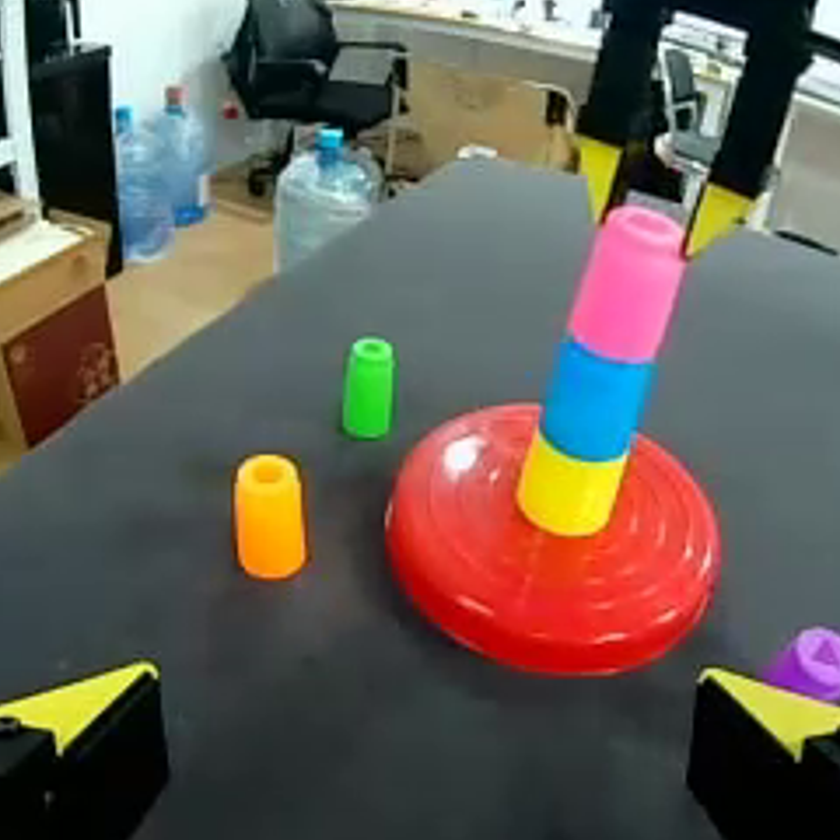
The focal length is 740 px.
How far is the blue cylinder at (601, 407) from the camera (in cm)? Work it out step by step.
Real size ≈ 4.2 cm
Opposite edges: (546, 392), (637, 417)
Size in pixels = √((637 - 546)² + (417 - 392)²) = 94 px
Distance = focal length × real size / size in pixels = 740 × 4.2 / 94 = 33.1 cm
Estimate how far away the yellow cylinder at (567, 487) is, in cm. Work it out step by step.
Real size ≈ 4.3 cm
Opposite edges: (524, 477), (612, 499)
Size in pixels = √((612 - 524)² + (499 - 477)²) = 91 px
Distance = focal length × real size / size in pixels = 740 × 4.3 / 91 = 35.0 cm
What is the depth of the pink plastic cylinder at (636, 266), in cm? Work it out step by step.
Real size ≈ 6.0 cm
Opposite edges: (607, 354), (654, 214)
Size in pixels = √((654 - 607)² + (354 - 214)²) = 148 px
Distance = focal length × real size / size in pixels = 740 × 6.0 / 148 = 30.0 cm
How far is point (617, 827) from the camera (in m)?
0.252
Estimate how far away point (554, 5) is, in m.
2.680
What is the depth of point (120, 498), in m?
0.368
